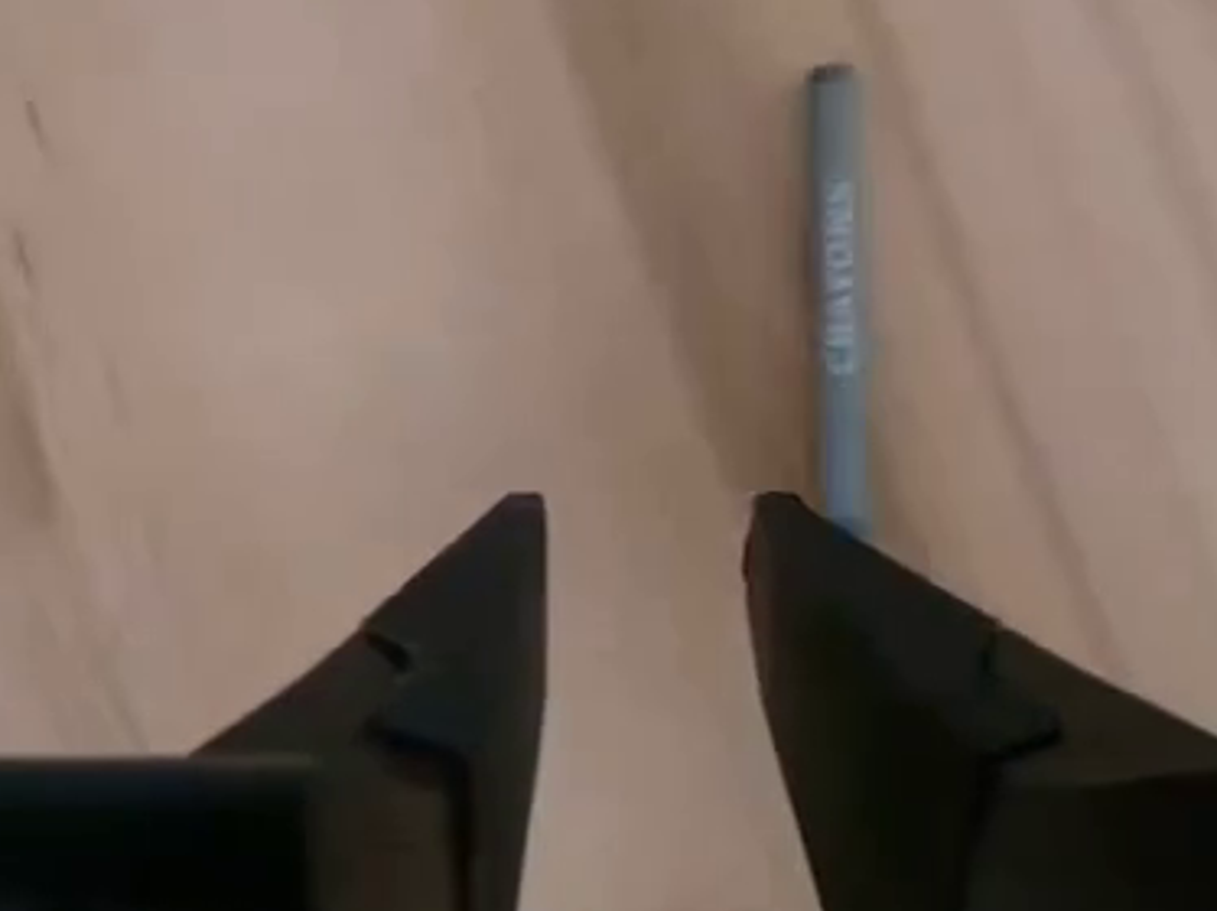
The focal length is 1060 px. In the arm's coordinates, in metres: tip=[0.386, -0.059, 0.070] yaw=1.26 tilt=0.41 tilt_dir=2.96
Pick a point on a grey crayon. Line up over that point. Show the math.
Grey crayon: pixel (834, 297)
Where the gripper would land: (644, 480)
Offset right in the picture ≈ 0.033 m
Offset up in the picture ≈ 0.032 m
Picture right, in the arm's axes = (cos(yaw), sin(yaw)) = (cos(1.26), sin(1.26)) = (0.306, 0.952)
Picture up, in the arm's axes = (-sin(yaw), cos(yaw)) = (-0.952, 0.306)
Move = offset right × picture right + offset up × picture up = 0.033 × (0.306, 0.952) + 0.032 × (-0.952, 0.306) = (-0.020, 0.041) m
Target = tip + move = (0.386, -0.059) + (-0.020, 0.041) = (0.366, -0.018) m
Distance to move = √((-0.020)² + 0.041²) = 0.046 m
Lined up to begin with (within 0.02 m)? 0.046 ≥ 0.02, so no
